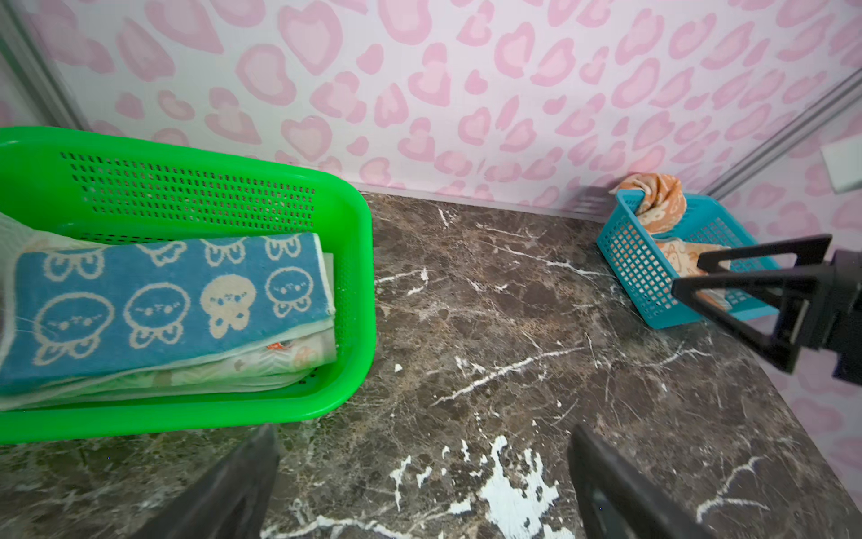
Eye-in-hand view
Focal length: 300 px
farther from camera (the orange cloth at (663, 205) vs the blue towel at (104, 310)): the orange cloth
